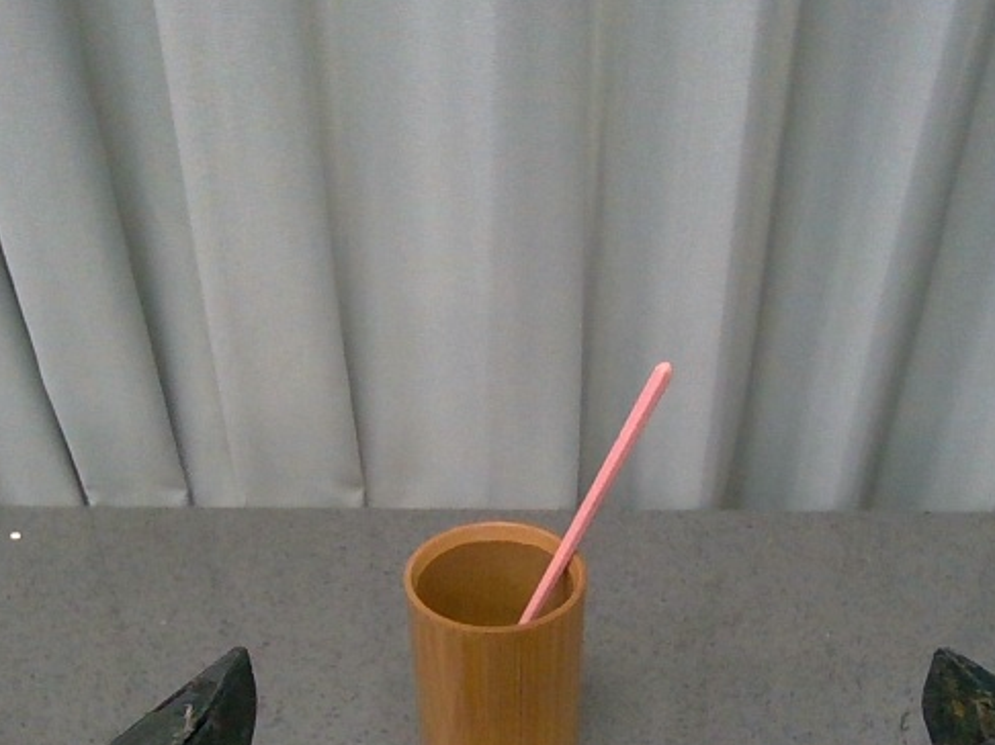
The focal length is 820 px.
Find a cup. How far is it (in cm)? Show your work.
Position in the image: (494, 680)
Opposite edges: (417, 683), (580, 665)
Apparent span = sqrt((580 - 417)^2 + (683 - 665)^2) = 164 px
Actual span: about 7.5 cm
Distance from the camera = focal length * actual span / apparent span = 820 * 7.5 / 164 = 37.5 cm
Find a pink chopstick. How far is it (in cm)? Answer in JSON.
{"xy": [654, 389], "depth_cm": 35.8}
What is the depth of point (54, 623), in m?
0.534
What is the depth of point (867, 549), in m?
0.606
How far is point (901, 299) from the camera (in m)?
0.585
